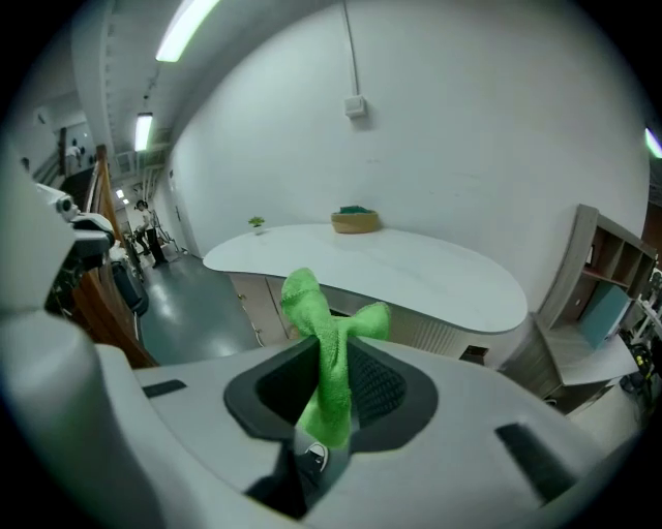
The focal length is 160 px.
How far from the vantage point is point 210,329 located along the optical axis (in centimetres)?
111.8

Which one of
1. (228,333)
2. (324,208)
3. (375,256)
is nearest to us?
(375,256)

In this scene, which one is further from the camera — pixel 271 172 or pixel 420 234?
pixel 271 172

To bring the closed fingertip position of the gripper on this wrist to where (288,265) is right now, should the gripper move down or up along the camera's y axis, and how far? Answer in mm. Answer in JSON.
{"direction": "up", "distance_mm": 39}

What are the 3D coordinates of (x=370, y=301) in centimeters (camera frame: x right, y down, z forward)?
(7.9, 8.4, 31.1)

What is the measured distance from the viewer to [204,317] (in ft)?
4.07

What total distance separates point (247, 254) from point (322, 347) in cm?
57.4

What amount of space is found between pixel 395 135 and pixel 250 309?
1015 millimetres

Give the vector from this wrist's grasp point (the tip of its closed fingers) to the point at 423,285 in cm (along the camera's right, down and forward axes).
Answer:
(21.5, 0.5, 21.9)

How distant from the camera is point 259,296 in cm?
61.0

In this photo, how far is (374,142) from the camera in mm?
598

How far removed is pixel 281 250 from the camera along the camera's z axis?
57.5 cm

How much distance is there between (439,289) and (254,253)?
61.1 centimetres

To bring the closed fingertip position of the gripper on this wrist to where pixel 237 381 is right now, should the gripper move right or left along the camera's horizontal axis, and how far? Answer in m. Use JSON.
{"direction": "left", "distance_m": 0.031}

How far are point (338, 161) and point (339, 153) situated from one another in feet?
0.14

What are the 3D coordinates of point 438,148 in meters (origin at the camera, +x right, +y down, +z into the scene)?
(0.435, -0.465, 0.487)

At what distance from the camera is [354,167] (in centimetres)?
69.8

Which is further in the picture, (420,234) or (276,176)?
(276,176)

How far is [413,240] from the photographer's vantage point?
0.59 metres

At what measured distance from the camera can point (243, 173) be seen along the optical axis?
107.7 cm

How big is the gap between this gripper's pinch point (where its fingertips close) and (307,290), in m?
0.04

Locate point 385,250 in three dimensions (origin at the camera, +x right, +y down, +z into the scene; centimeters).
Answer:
(17.8, -3.4, 51.1)

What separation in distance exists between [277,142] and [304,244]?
0.76m

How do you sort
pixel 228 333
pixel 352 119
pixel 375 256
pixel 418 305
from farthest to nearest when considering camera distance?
pixel 228 333 > pixel 352 119 > pixel 375 256 > pixel 418 305

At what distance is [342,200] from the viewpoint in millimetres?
803

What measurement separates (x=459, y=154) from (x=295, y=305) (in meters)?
0.79

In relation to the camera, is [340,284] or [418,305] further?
[340,284]
